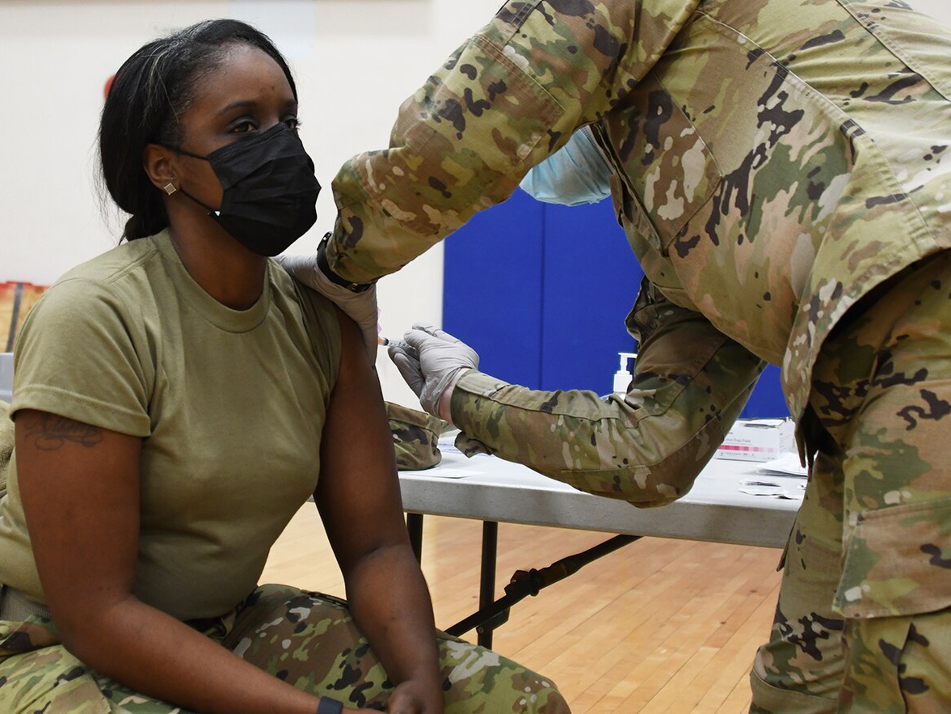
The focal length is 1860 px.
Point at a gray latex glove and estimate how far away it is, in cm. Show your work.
Location: (337, 293)
Edge pixels: (284, 251), (376, 330)
Apparent size = sqrt((376 - 284)^2 + (330 - 251)^2) = 121 px
Real size ≈ 15.2 cm
Depth = focal length * real size / apparent size = 1860 * 15.2 / 121 = 233.7 cm
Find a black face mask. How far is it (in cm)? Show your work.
Location: (264, 188)
Edge pixels: (246, 137), (284, 249)
Apparent size = sqrt((284 - 246)^2 + (249 - 137)^2) = 118 px
Real size ≈ 13.8 cm
Depth = focal length * real size / apparent size = 1860 * 13.8 / 118 = 217.5 cm
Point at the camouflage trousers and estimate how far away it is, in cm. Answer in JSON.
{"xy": [864, 708], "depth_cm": 184.6}
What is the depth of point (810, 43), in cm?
194.6
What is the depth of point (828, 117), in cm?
190.0
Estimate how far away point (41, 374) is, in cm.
202.8
